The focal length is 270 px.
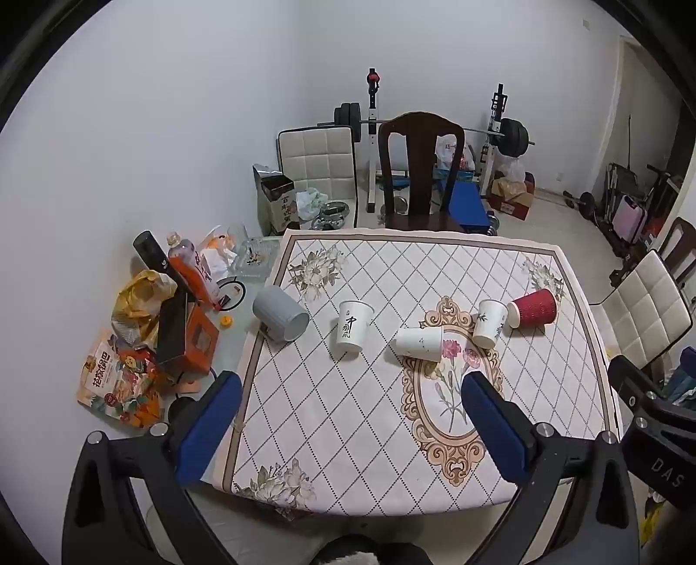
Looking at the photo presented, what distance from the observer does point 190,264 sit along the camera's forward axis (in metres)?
0.52

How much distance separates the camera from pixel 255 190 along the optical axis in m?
1.09

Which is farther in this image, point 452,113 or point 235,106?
point 452,113

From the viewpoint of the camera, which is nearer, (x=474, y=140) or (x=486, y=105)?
(x=486, y=105)

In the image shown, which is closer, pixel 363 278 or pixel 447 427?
pixel 447 427

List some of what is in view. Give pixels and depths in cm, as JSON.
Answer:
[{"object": "red ribbed cup", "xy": [533, 307], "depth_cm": 48.9}, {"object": "patterned tablecloth", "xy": [348, 426], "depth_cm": 44.4}, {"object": "orange box", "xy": [198, 343], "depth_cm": 49.7}, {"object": "dark wooden chair", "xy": [419, 170], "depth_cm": 117.0}, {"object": "grey cup", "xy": [280, 314], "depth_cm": 51.7}, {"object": "plain white cup", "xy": [419, 343], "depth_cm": 47.7}]

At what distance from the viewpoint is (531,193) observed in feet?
5.81

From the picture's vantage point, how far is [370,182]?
7.103ft

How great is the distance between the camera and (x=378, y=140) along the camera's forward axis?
1.08 m

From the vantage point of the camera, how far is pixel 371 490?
366mm

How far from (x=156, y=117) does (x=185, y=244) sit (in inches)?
14.97

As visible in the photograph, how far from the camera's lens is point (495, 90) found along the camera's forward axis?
1.51 meters

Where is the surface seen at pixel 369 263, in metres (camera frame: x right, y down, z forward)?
(0.050, -0.078, 0.686)

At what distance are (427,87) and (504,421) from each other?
2401mm

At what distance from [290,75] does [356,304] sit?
1652mm

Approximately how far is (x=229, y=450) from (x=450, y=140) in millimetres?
2354

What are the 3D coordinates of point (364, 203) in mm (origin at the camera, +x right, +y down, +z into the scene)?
(119, -758, 2140)

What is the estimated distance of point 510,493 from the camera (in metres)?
0.32
